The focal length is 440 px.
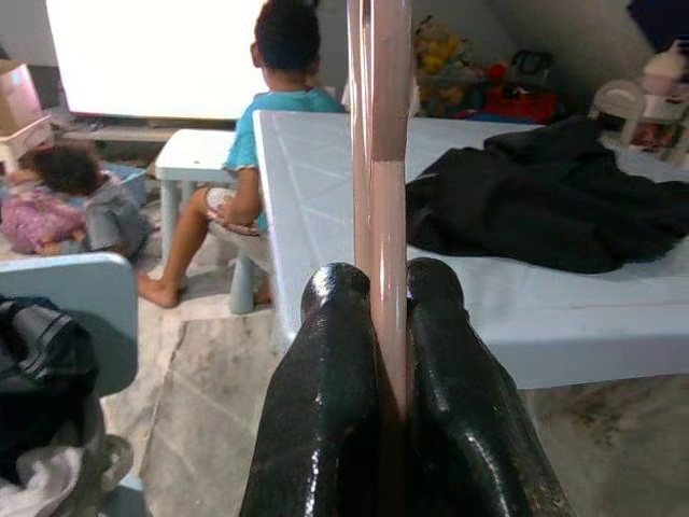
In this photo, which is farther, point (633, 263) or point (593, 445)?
point (593, 445)

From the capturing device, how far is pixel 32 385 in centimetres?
28.9

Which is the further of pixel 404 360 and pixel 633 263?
pixel 633 263

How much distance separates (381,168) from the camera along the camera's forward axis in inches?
3.21

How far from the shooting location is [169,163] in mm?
1319

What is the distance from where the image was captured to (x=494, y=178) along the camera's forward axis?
390mm

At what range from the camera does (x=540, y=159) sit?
468mm

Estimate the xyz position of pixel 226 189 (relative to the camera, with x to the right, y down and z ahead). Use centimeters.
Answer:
(-36.0, -19.8, 131.0)

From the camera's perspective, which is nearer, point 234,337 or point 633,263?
point 633,263

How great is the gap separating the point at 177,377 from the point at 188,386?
4.9cm

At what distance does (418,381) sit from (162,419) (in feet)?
3.771

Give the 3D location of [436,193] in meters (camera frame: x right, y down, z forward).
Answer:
(0.082, -0.057, 0.402)

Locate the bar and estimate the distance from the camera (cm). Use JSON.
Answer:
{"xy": [384, 162], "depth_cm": 8.2}

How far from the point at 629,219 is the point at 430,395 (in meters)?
0.379

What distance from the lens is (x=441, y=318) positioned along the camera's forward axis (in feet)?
0.234

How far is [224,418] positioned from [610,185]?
0.969 metres

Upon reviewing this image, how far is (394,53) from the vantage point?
79 mm

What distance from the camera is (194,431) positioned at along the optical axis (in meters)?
1.030
